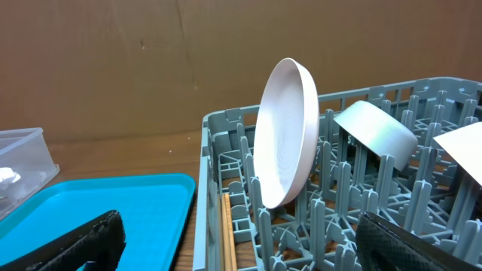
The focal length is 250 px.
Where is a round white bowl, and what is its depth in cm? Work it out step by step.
Position in the image: (387, 138)
Opposite edges: (366, 146), (389, 115)
Size in pixels = sqrt((389 - 366)^2 + (146 - 115)^2) = 39 px
Actual size: about 4.9 cm
Depth = focal length * actual size / size in pixels = 250 * 4.9 / 39 = 31.4 cm
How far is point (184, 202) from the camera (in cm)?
39.0
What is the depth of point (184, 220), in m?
0.344
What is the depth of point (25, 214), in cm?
40.8
